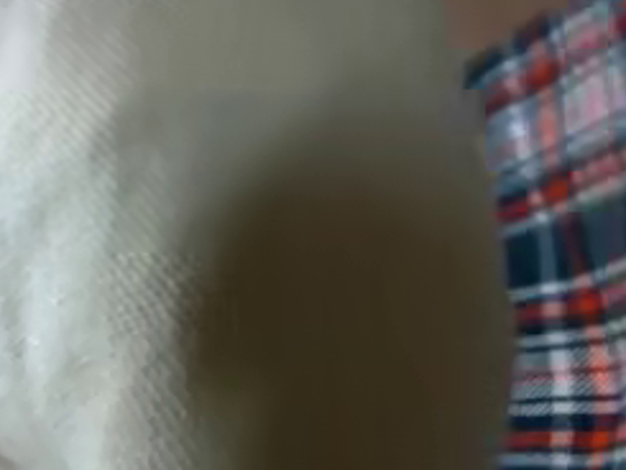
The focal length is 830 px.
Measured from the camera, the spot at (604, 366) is 23.9 centimeters away.
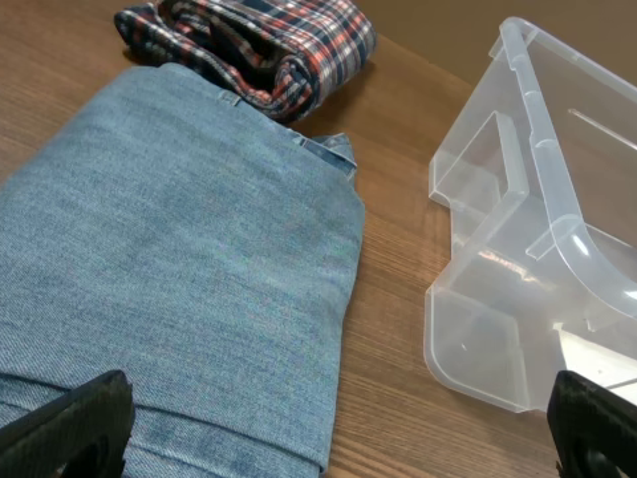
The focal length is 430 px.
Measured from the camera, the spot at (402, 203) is 35.7 centimeters away.
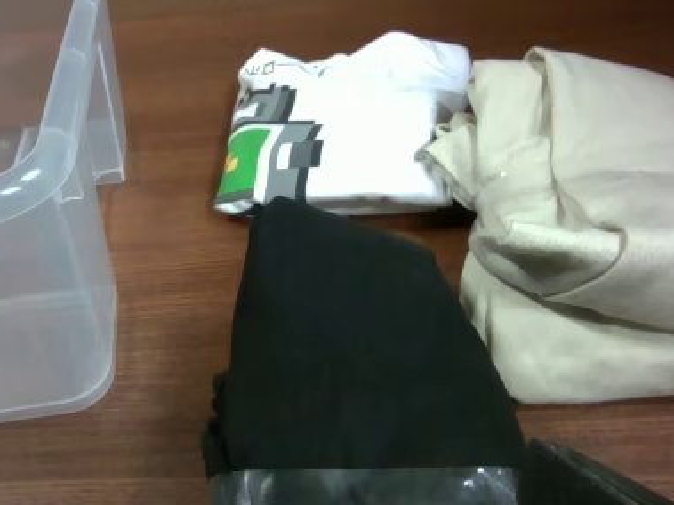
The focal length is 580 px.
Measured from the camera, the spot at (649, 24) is 53.7 centimeters away.
